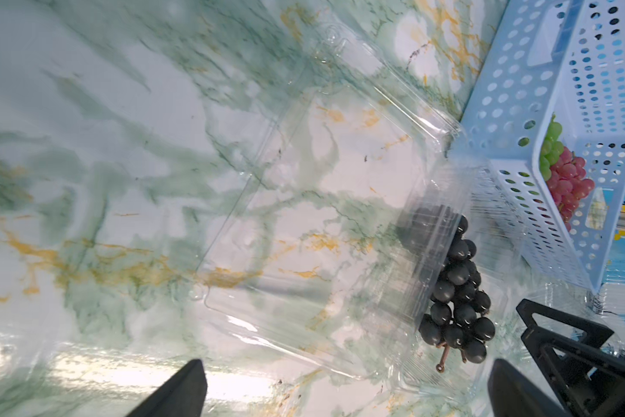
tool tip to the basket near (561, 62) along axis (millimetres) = 187
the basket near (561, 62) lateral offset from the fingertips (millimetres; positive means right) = 171
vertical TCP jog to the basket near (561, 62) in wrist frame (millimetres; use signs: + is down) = -83
